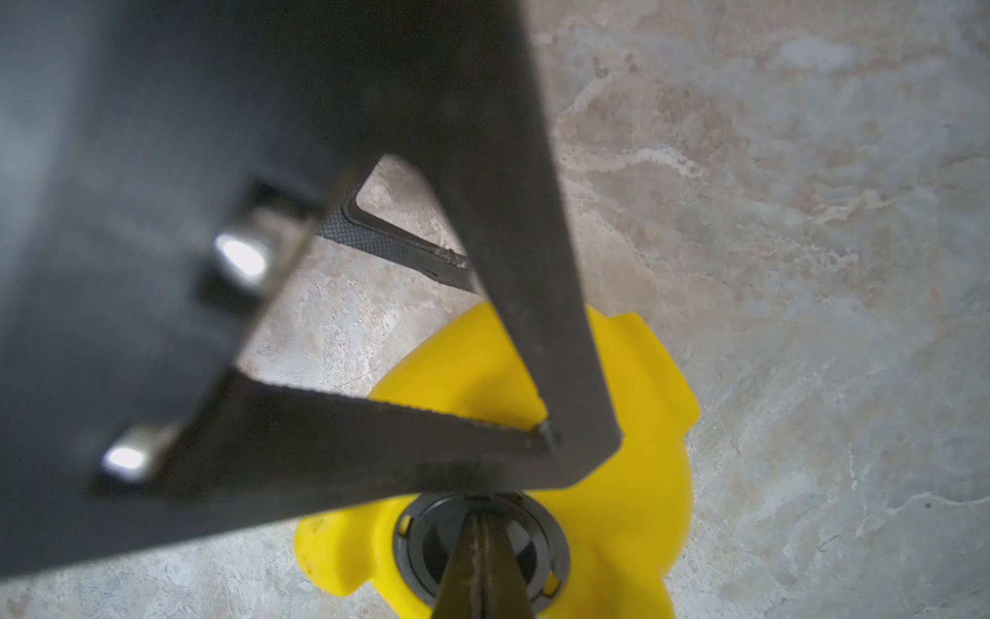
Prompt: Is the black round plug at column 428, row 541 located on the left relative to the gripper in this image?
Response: yes

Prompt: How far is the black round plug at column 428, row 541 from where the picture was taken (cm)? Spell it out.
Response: nine centimetres

